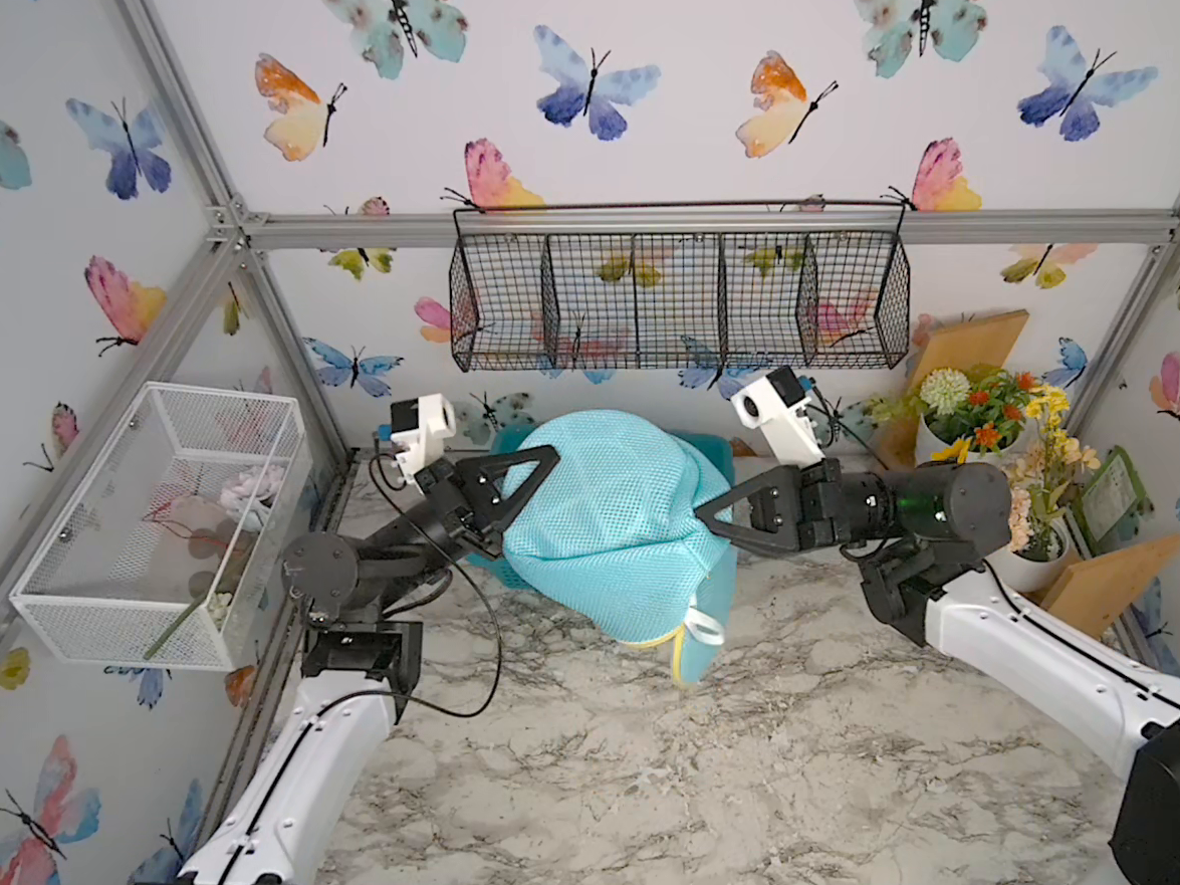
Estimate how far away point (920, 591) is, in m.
0.590
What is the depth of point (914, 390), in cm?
102.6
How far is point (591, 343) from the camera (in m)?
1.119
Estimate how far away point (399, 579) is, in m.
0.601
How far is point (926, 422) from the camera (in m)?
1.018
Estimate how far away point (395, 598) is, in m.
0.611
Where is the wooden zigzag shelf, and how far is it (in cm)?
(984, 344), 99.9 cm
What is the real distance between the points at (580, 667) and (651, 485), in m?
0.472
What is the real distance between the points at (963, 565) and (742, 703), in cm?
46.7
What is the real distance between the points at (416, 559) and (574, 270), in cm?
53.0
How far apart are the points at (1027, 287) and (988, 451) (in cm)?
25.4
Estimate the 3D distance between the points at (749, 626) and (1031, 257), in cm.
62.6
